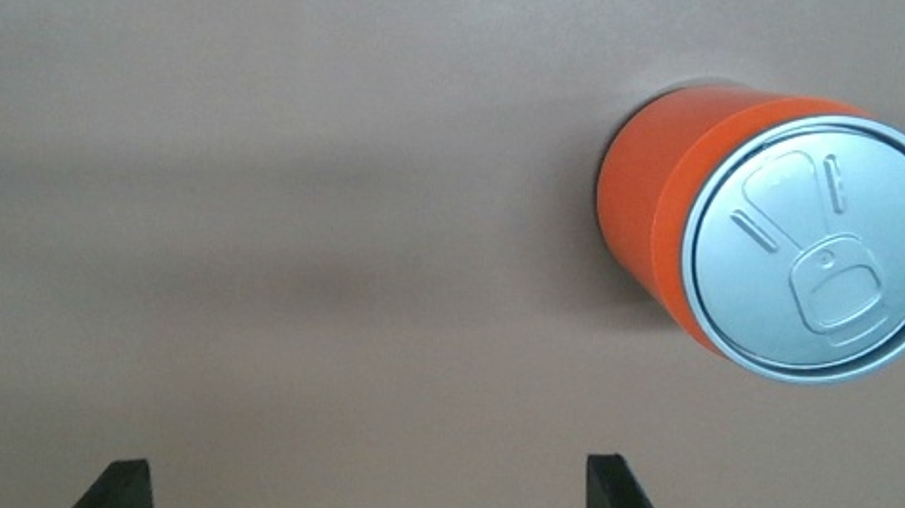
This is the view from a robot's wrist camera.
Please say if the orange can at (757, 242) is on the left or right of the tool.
Right, as far as I can tell.
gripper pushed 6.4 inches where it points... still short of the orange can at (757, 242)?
Yep
